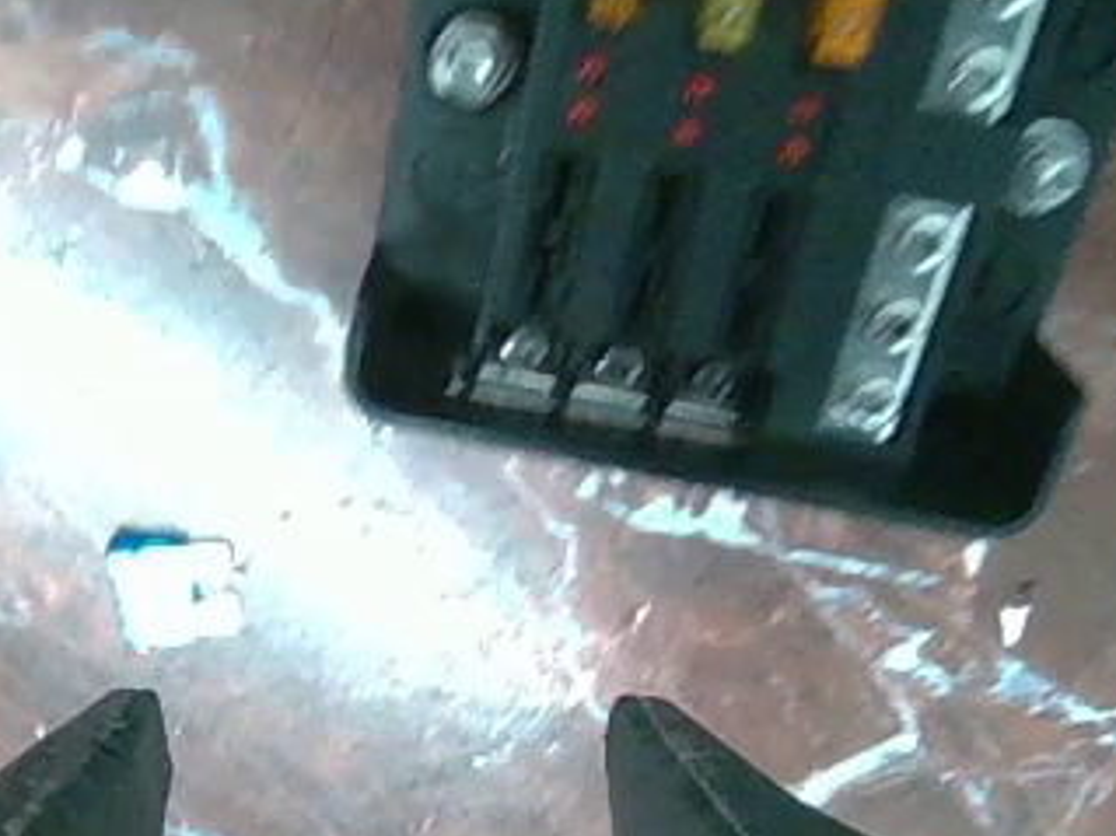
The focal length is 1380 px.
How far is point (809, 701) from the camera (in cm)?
21.7
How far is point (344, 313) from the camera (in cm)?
19.6
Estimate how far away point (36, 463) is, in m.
0.210
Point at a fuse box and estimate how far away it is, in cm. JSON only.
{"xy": [802, 85], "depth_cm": 15.4}
